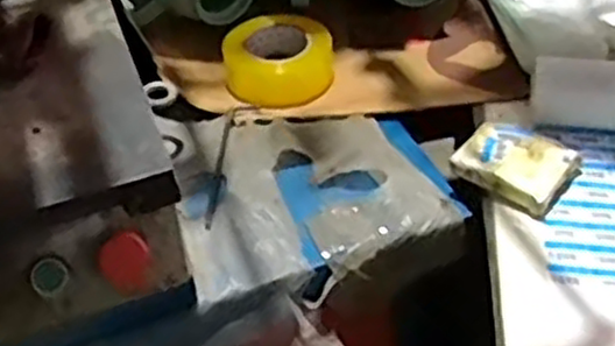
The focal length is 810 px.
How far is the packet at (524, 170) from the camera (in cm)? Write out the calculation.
Edges: (468, 139), (566, 191)
Real size ~ 10.8 cm
Size in the image = sqrt((566 - 468)**2 + (191 - 139)**2) = 111 px
Depth = focal length * real size / size in the image = 810 * 10.8 / 111 = 78.8 cm
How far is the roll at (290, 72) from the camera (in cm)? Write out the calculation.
Edges: (222, 60), (334, 60)
Real size ~ 13.3 cm
Size in the image = 334 - 222 = 112 px
Depth = focal length * real size / size in the image = 810 * 13.3 / 112 = 96.2 cm
